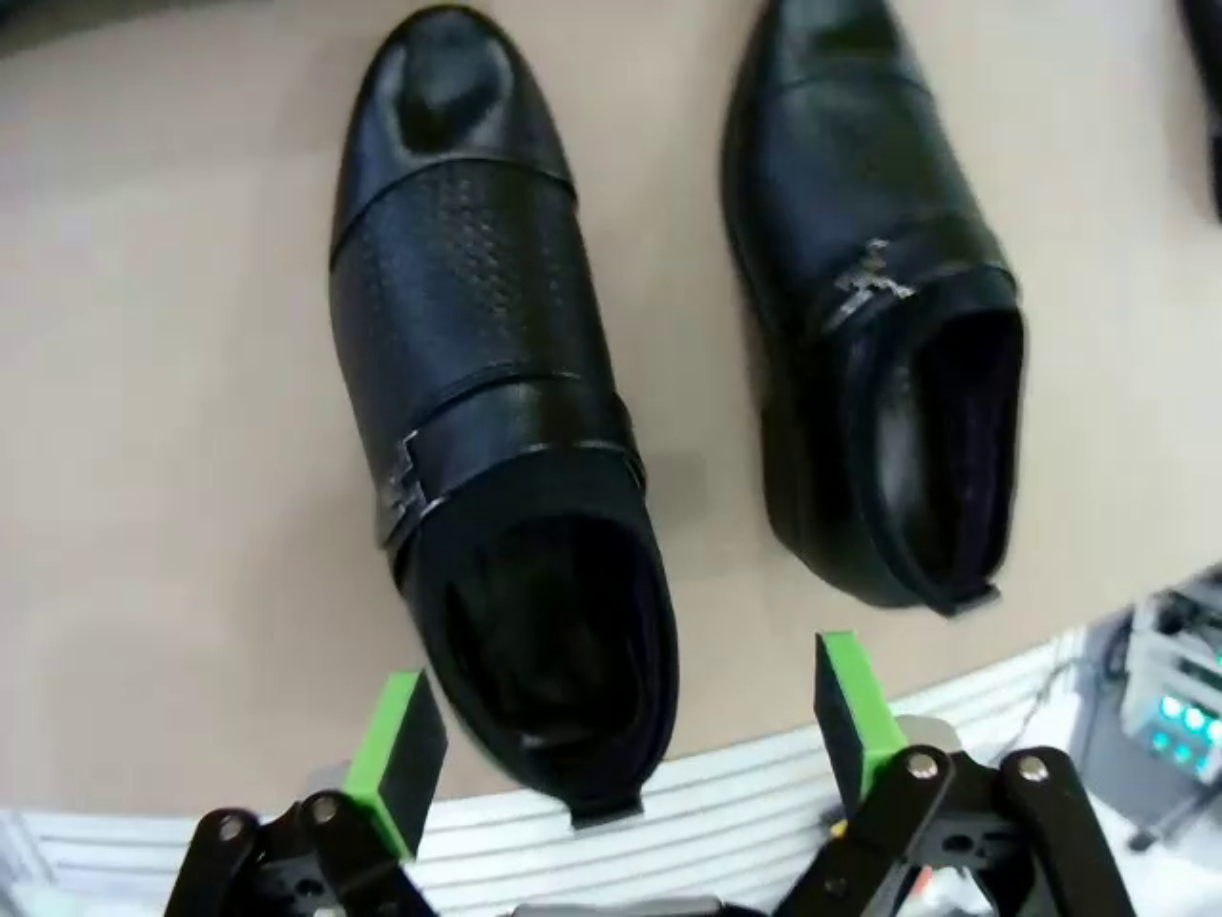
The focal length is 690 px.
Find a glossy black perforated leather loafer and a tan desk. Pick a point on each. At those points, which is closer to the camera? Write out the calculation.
Glossy black perforated leather loafer: at (478, 327), depth ≈ 18.7 cm
Tan desk: at (172, 480), depth ≈ 22.7 cm
Depths: 18.7 < 22.7
Answer: glossy black perforated leather loafer
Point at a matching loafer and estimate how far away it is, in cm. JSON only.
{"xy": [862, 230], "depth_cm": 21.8}
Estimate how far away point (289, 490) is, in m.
0.24
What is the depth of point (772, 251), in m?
0.24
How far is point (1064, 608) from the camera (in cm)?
38.5
